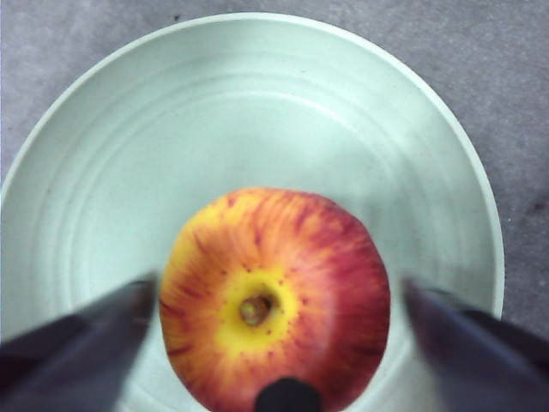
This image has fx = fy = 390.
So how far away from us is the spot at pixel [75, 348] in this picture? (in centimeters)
6.9 centimeters.
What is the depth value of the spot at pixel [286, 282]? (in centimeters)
9.7 centimeters.
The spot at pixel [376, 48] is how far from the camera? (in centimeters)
15.5 centimeters.
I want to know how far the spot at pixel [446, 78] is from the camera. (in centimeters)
17.5 centimeters.
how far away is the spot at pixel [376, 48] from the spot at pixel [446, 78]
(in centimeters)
4.3 centimeters.
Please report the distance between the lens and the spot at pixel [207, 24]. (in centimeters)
16.8 centimeters.
